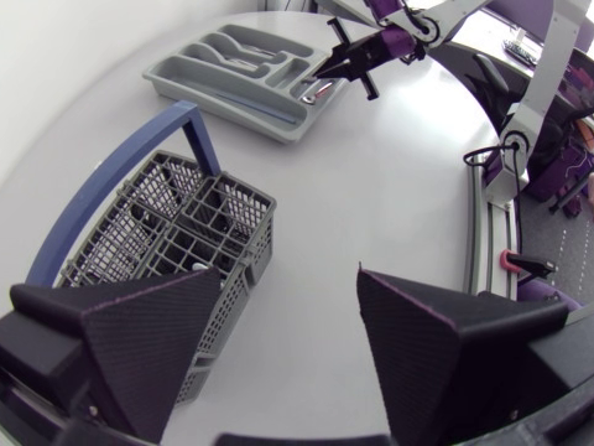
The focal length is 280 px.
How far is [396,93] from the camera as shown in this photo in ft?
1.797

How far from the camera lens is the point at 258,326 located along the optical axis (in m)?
0.308

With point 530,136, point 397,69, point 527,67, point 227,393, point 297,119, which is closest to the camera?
point 227,393

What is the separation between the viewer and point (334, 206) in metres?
0.393

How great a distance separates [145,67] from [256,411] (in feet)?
2.420

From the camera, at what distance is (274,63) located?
0.533 meters

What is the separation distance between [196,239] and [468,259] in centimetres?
36.5

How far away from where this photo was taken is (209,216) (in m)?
0.253

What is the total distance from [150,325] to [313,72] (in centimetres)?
55.4

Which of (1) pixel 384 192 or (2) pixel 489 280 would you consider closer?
(2) pixel 489 280

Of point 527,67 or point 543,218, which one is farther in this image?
point 543,218

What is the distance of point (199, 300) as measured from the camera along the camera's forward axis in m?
0.082

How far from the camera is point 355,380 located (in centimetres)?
28.3

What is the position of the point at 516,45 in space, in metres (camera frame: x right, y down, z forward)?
(1.292, -1.012, 1.007)

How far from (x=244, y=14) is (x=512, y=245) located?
0.970 m

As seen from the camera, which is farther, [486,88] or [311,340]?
[486,88]

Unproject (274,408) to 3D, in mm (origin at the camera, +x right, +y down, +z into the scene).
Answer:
(-26, 206, 263)

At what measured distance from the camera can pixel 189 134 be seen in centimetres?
20.1

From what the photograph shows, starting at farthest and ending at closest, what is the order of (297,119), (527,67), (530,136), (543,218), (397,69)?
(543,218), (527,67), (397,69), (297,119), (530,136)

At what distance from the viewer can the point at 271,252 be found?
334mm

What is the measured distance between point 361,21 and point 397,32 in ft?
2.415

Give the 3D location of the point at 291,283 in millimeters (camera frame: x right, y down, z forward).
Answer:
(-7, 73, 336)

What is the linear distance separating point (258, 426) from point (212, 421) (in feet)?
0.168
